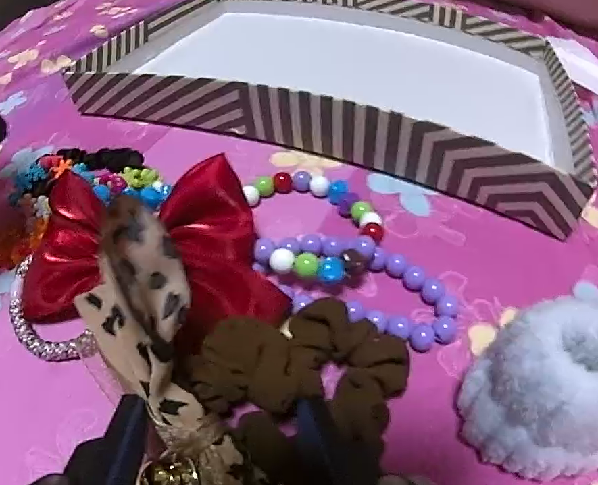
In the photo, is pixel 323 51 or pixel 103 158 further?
pixel 323 51

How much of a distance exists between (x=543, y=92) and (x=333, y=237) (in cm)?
26.2

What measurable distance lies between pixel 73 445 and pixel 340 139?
181 mm

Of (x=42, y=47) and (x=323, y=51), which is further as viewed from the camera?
(x=42, y=47)

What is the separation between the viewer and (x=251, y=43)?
0.332m

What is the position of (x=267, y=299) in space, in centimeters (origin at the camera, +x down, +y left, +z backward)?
(1.9, 1.1, -13.7)

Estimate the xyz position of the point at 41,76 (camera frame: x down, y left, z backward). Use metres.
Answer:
(-0.184, 0.252, -0.343)

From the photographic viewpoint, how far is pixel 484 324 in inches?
5.98

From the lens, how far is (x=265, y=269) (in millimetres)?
161

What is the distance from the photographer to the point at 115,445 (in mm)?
79

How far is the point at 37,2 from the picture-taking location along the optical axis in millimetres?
1070

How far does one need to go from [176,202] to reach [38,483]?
0.112 m

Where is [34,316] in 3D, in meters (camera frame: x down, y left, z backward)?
(0.029, 0.110, -0.145)

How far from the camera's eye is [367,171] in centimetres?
21.2

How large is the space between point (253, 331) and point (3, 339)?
11.6cm

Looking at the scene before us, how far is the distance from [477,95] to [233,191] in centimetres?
22.0

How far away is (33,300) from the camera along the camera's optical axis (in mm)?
146

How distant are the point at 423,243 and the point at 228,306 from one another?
9.3 cm

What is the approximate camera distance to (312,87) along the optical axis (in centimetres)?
27.2

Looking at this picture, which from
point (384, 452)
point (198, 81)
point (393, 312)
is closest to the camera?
point (384, 452)

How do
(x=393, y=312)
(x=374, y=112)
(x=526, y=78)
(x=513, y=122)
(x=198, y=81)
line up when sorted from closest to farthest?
(x=393, y=312) < (x=374, y=112) < (x=198, y=81) < (x=513, y=122) < (x=526, y=78)

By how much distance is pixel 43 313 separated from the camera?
0.474ft

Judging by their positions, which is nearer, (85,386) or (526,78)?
(85,386)
